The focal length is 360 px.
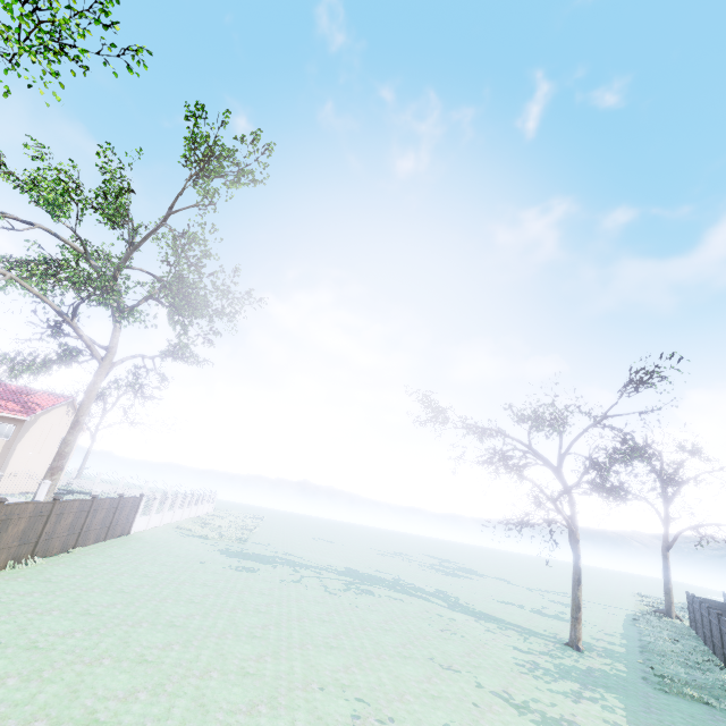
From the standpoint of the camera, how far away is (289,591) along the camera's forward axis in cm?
1759

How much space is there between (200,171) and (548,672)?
3838 centimetres

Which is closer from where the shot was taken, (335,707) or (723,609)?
(335,707)

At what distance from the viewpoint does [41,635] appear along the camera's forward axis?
9.31 metres

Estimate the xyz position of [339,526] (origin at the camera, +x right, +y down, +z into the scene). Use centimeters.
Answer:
(-433, 3054, 6762)

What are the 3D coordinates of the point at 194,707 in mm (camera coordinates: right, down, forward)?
(-3535, 7224, 7617)

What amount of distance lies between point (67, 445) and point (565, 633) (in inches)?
1469

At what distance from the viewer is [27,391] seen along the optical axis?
125 ft

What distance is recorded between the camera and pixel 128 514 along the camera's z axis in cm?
2328

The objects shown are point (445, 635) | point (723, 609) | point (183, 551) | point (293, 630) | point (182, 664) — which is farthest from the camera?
point (723, 609)

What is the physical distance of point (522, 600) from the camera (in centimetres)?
2806

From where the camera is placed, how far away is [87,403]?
99.9ft

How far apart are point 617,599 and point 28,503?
49.9 meters

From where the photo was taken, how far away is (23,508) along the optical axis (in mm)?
13664

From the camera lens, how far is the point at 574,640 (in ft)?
57.8

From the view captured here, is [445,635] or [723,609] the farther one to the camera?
[723,609]

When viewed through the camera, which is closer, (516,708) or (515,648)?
(516,708)

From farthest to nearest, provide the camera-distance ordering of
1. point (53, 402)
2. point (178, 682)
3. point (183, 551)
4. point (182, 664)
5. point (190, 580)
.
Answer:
point (53, 402) → point (183, 551) → point (190, 580) → point (182, 664) → point (178, 682)

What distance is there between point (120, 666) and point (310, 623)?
6.95 meters

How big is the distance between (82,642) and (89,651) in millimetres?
586

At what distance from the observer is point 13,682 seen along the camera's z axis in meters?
7.34

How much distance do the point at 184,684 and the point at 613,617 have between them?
32.2 meters

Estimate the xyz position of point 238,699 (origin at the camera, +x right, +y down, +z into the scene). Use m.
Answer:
(-2.80, 7.58, 8.18)
